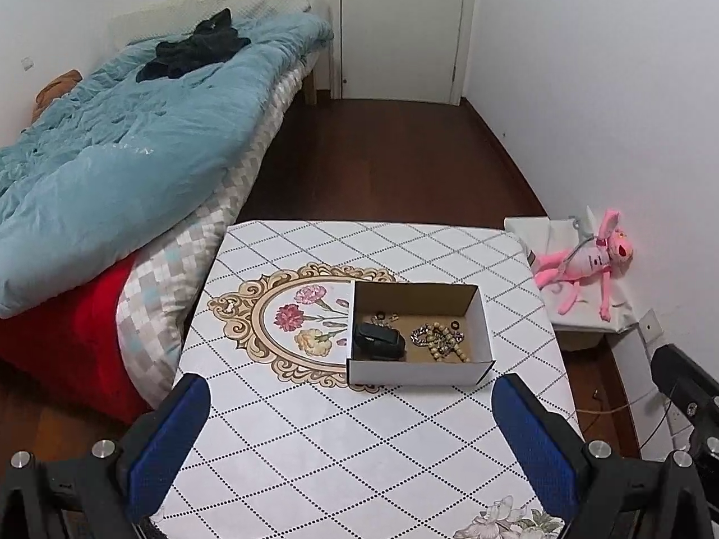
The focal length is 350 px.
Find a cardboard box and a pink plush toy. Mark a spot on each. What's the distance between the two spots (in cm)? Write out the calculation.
Cardboard box: at (416, 303), depth ≈ 48.5 cm
Pink plush toy: at (605, 252), depth ≈ 78.7 cm
Gap in the image plane ≈ 65.1 cm
Depth gap = 78.7 − 48.5 = 30.2 cm
Straight-line distance = √(gap in the image plane² + depth gap²) = √(65.1² + 30.2²) = 71.8 cm
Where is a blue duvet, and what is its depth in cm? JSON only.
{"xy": [120, 159], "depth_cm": 49.1}
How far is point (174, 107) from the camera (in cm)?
66.3
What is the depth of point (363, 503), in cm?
33.1
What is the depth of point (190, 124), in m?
0.621
